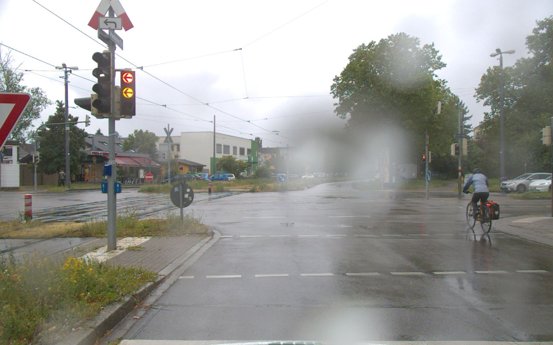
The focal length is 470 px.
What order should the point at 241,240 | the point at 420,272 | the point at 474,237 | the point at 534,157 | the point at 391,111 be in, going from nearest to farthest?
the point at 420,272
the point at 241,240
the point at 474,237
the point at 391,111
the point at 534,157

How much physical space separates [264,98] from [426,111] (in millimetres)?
23973

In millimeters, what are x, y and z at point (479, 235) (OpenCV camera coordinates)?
(4905, 1538, 11480)

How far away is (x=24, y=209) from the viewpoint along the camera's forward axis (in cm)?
1336

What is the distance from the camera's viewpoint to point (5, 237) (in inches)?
414

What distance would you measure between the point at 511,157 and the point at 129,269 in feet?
206

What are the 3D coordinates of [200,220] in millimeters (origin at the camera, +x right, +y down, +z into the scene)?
(-2140, 1282, 12284)

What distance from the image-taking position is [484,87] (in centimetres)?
4123

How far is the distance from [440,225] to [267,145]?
23782 mm

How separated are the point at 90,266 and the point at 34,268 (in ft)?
4.18

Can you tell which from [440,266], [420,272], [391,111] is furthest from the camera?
[391,111]

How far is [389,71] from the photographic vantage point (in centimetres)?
4996

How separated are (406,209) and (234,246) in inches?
416

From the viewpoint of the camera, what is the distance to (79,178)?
6238 centimetres

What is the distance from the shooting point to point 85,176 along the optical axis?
195 ft

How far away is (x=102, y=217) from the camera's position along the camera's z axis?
10.9 m

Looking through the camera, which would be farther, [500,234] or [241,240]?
[500,234]

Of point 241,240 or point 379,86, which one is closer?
point 241,240

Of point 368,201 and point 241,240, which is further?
point 368,201

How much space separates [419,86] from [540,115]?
448 inches

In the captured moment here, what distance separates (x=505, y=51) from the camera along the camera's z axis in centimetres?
1032

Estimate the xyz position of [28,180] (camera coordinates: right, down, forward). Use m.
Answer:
(-28.24, 1.19, 52.03)

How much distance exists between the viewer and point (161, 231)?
11.0 metres
